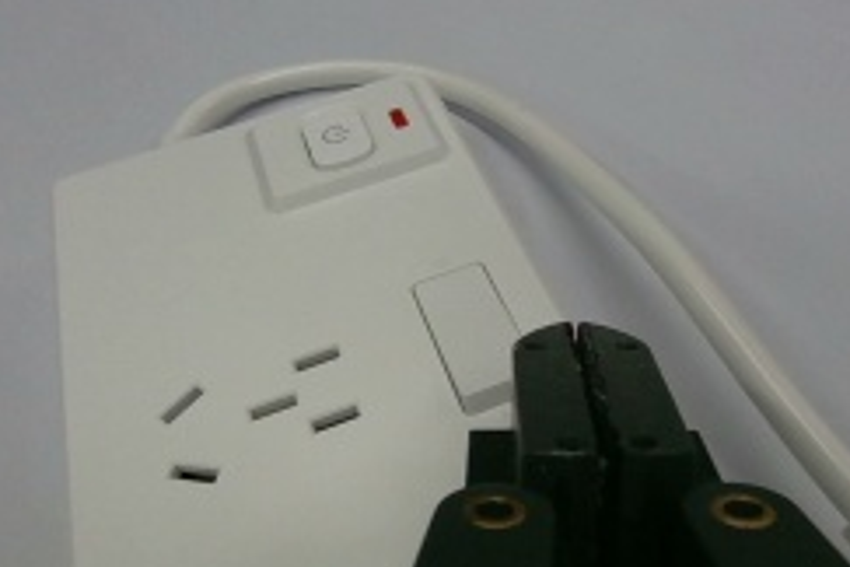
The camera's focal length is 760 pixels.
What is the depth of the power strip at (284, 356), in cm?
12.8
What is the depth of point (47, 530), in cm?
14.1
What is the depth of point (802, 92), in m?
0.20
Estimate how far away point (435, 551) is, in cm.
6.5
